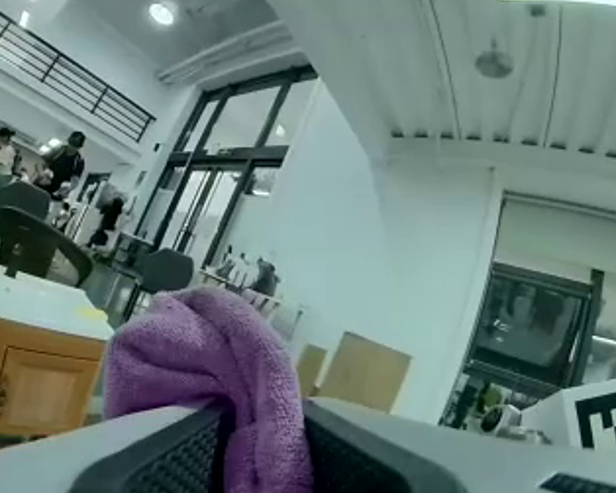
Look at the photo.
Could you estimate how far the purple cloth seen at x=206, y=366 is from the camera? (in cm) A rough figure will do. 10 centimeters
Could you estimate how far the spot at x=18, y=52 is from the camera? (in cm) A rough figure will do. 317 centimeters
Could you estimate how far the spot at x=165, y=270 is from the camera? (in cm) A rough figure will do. 226 centimeters
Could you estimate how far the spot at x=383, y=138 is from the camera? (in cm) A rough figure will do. 280 centimeters
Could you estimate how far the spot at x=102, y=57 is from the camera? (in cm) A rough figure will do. 446 centimeters
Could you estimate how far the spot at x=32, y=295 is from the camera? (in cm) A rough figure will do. 69 centimeters
